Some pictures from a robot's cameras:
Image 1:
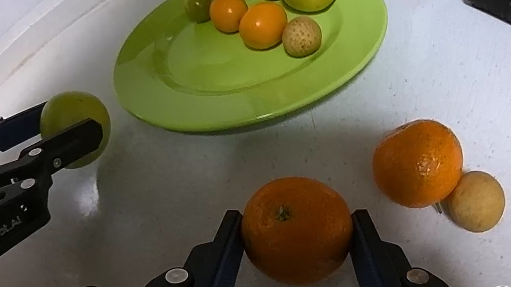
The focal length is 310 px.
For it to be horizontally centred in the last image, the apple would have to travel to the right.
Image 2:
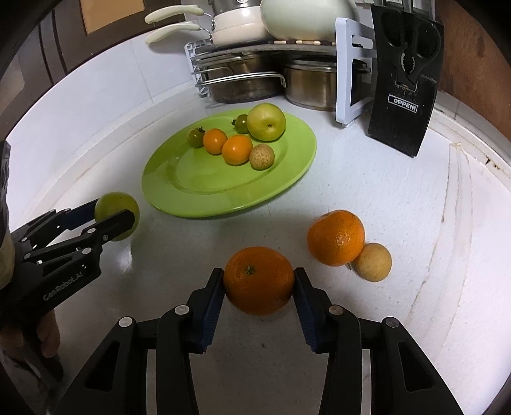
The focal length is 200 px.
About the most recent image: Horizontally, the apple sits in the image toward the left.
